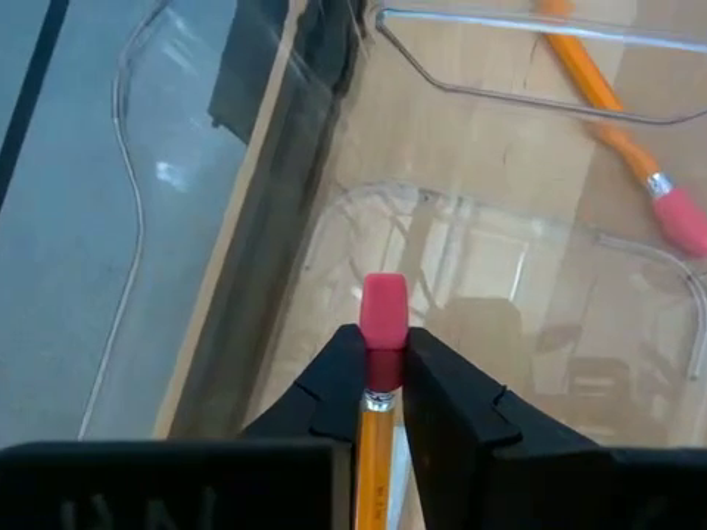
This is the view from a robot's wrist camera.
The width of the pink eraser at (682, 218) is 1.4 cm.
The physical length of the pink eraser at (682, 218) comes to roughly 2.5 cm.
The depth of the pink eraser at (682, 218) is 16.0 cm.
